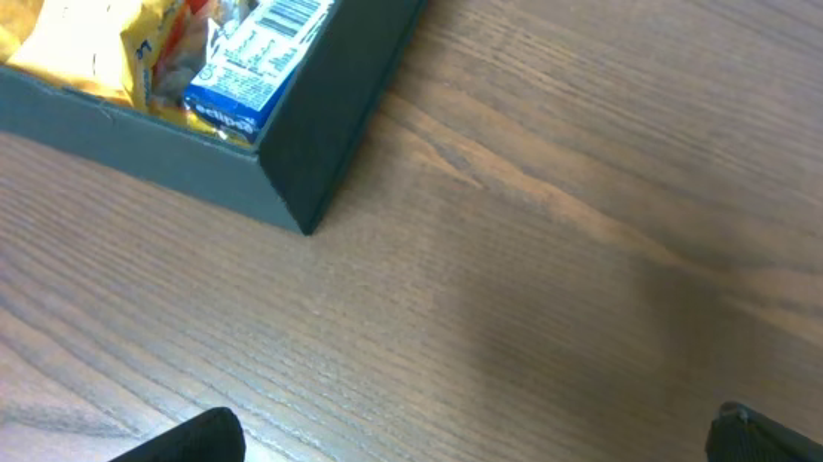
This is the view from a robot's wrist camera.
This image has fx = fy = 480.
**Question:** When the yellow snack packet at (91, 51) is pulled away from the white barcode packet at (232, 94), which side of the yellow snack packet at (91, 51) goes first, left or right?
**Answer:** left

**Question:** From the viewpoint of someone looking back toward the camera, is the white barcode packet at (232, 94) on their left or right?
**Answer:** right

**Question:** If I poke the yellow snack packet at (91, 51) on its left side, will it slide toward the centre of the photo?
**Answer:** yes

